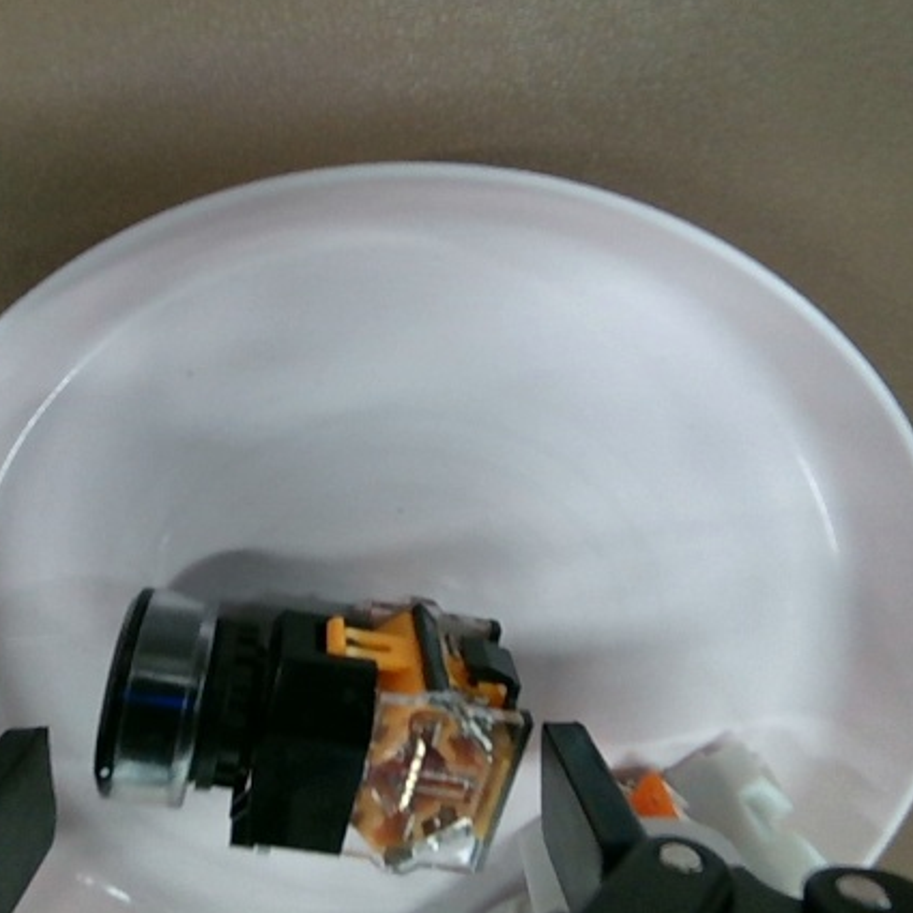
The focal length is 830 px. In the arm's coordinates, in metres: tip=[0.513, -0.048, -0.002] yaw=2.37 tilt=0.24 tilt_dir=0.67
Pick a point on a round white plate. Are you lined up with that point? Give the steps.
Round white plate: at (497, 392)
Where the gripper would land: (295, 739)
Error right in the image ≈ 0.036 m
Error up in the image ≈ 0.072 m
Image right, in the arm's axes = (cos(yaw), sin(yaw)) = (cos(2.37), sin(2.37)) = (-0.717, 0.697)
Image up, in the arm's axes = (-sin(yaw), cos(yaw)) = (-0.697, -0.717)
Move = error right × image right + error up × image up = 0.036 × (-0.717, 0.697) + 0.072 × (-0.697, -0.717) = (-0.076, -0.027) m
New position = tip + move = (0.513, -0.048) + (-0.076, -0.027) = (0.437, -0.075) m
Length of the move = √((-0.076)² + (-0.027)²) = 0.081 m
Lined up (within 0.02 m)? 0.081 ≥ 0.02, so no
